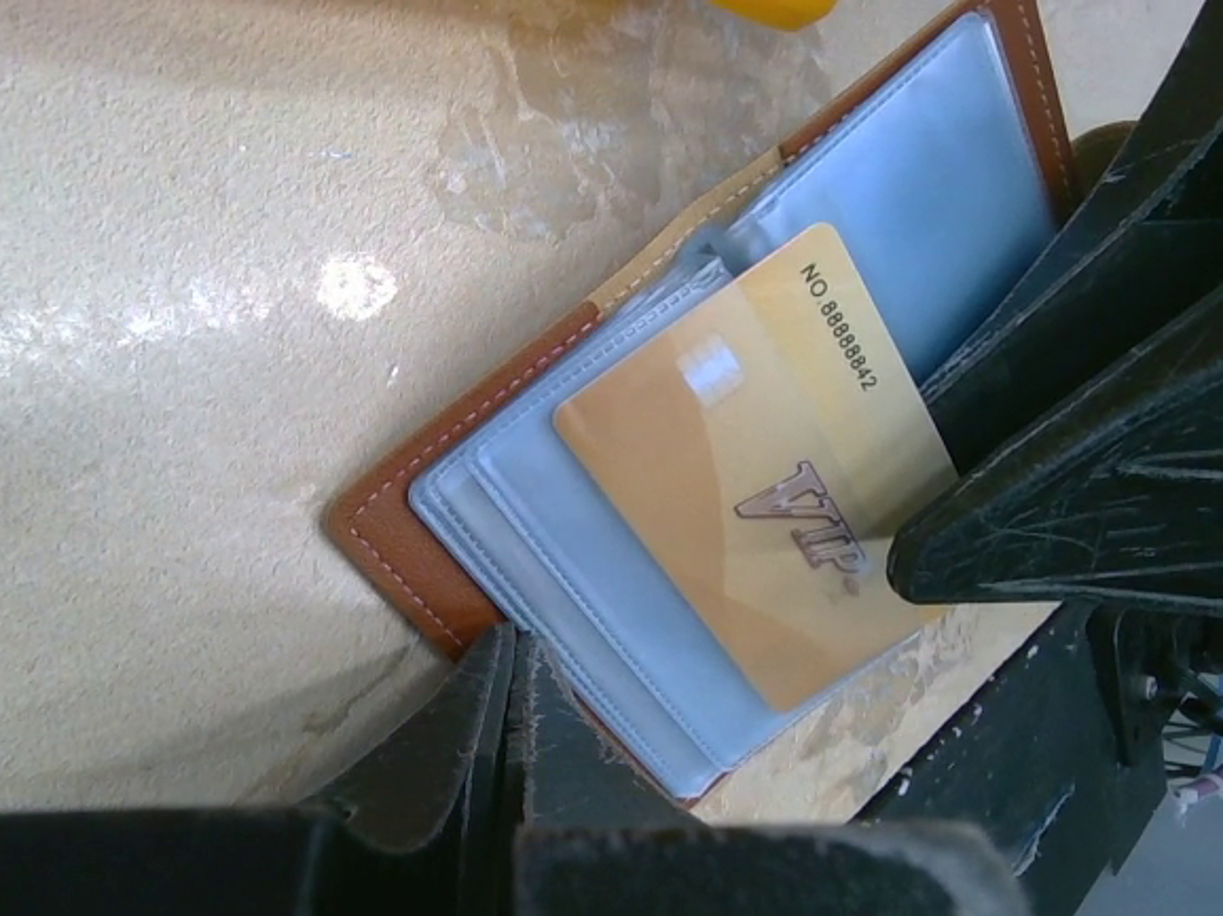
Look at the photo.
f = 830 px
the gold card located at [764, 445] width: 2.1in
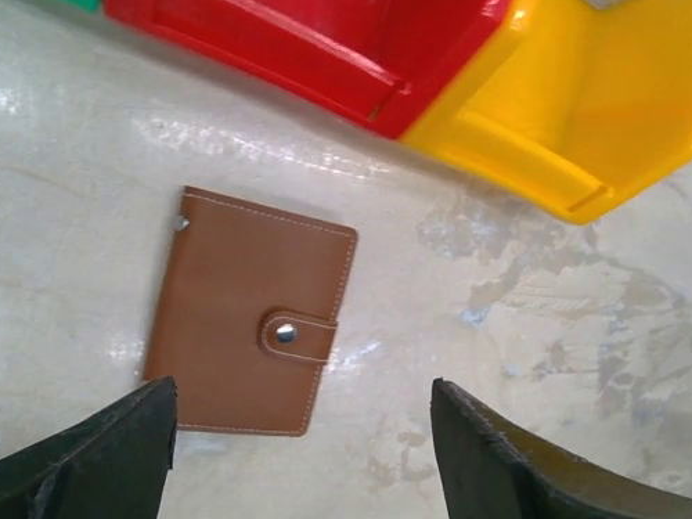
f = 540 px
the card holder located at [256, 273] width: 3.2in
